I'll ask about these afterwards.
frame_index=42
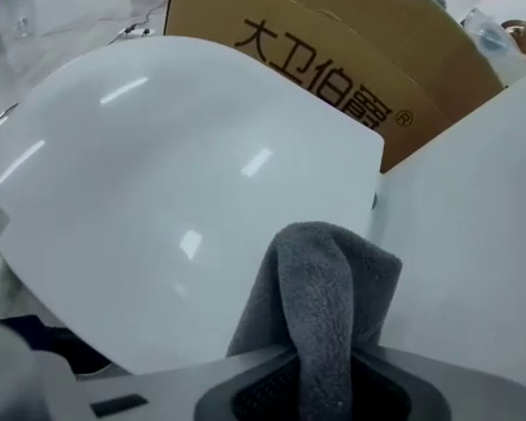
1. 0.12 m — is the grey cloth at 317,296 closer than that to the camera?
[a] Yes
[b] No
a
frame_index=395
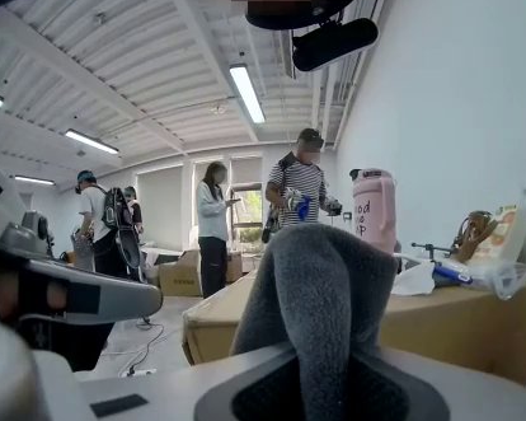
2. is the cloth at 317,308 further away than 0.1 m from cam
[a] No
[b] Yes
a
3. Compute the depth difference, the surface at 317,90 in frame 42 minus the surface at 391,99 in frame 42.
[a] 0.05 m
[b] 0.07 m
b
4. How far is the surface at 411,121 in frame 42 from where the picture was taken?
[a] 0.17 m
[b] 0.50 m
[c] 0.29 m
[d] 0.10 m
c
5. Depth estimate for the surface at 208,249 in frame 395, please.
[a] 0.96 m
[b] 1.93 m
b
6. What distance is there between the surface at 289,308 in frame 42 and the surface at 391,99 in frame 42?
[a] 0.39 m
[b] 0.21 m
a
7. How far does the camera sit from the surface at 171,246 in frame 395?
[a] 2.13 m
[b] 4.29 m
b
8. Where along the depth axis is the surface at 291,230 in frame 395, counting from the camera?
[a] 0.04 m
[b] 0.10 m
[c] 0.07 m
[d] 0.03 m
b
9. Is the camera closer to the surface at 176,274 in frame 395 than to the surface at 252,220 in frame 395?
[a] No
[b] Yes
b
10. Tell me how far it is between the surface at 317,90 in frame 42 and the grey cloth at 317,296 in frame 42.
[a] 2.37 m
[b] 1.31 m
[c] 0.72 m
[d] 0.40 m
d
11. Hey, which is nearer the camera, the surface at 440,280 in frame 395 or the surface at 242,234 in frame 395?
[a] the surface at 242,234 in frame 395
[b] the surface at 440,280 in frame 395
b
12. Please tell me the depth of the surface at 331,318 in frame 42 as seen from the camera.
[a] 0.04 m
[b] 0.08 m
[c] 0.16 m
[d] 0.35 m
b
